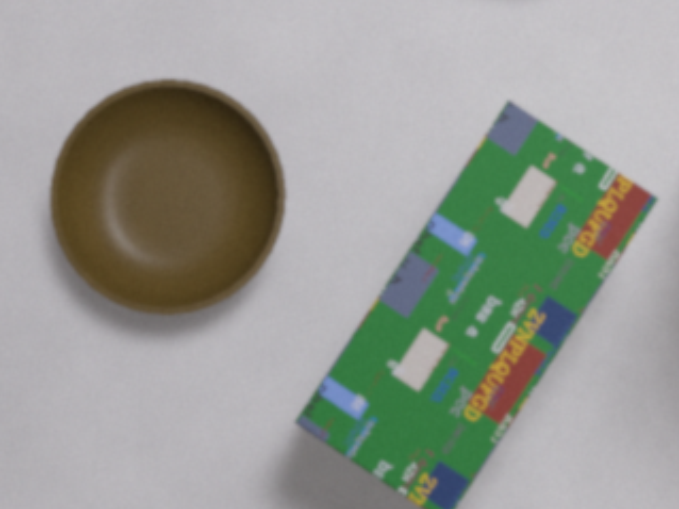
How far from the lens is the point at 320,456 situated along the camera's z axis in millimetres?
559

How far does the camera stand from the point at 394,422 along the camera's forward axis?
48.5cm

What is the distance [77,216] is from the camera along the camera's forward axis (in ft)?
1.815

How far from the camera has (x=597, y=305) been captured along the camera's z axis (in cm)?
55.7

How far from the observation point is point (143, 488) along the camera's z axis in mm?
561

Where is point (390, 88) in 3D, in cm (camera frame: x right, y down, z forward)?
(2.1, -7.0, 56.4)

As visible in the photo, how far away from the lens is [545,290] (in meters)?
0.485

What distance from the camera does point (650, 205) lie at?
0.485 m

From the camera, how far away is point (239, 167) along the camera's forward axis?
22.02 inches

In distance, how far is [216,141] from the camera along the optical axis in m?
0.560
